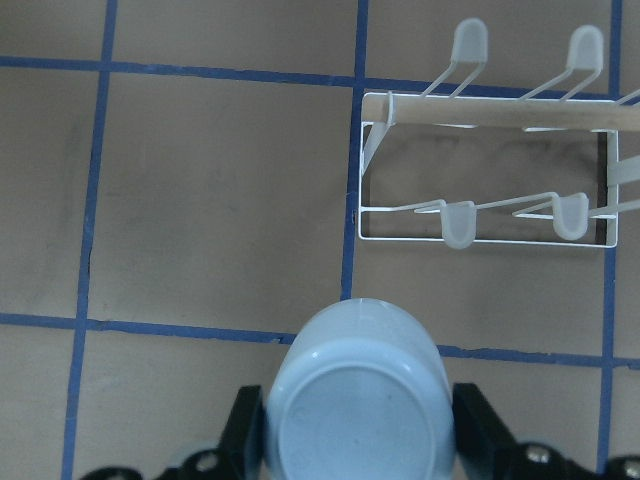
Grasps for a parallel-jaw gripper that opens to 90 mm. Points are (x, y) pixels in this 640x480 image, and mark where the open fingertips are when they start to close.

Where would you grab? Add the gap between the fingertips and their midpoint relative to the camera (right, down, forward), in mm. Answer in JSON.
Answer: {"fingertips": [[424, 64], [488, 67]], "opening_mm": 41, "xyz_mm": [85, -111, 299]}

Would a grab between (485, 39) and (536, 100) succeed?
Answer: No

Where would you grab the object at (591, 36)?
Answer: [[541, 40], [593, 101]]

